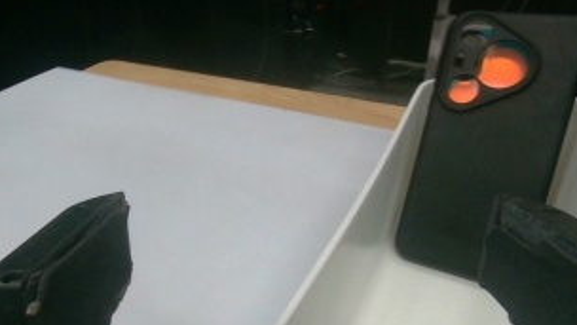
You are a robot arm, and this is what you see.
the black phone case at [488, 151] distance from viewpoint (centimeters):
24.7
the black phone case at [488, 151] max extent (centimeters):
16.2
